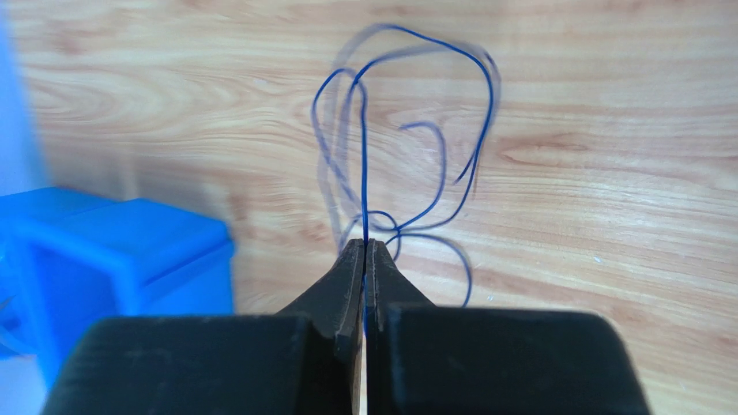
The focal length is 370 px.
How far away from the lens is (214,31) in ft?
1.003

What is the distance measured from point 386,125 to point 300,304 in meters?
0.201

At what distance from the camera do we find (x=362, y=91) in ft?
0.872

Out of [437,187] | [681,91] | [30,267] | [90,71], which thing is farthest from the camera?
[90,71]

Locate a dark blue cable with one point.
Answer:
(364, 156)

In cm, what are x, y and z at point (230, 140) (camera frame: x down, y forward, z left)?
(-5.9, 33.1, 12.0)

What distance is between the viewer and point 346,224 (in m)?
0.305

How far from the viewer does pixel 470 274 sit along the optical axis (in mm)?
271

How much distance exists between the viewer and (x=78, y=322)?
37.7 cm

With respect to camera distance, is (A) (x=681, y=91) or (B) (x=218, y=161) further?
(B) (x=218, y=161)

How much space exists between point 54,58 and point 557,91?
50.2cm

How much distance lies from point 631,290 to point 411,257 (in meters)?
0.142

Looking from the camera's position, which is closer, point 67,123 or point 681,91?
point 681,91

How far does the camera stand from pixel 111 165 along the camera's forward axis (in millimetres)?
417

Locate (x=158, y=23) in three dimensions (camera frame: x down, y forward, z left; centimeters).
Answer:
(-16.3, 32.8, 18.3)

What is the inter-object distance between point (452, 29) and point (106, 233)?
31.1 cm

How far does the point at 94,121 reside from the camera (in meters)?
0.408

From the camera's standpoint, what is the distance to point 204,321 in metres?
0.034
